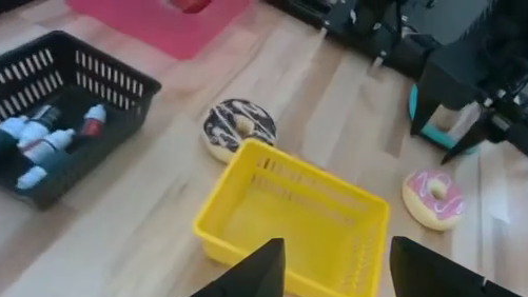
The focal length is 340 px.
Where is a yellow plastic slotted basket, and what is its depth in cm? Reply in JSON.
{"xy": [277, 198], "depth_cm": 35.9}
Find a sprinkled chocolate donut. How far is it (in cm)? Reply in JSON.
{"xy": [237, 121], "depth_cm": 37.5}
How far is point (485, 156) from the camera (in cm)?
55.0
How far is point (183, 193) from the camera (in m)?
0.332
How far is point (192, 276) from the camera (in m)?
0.290
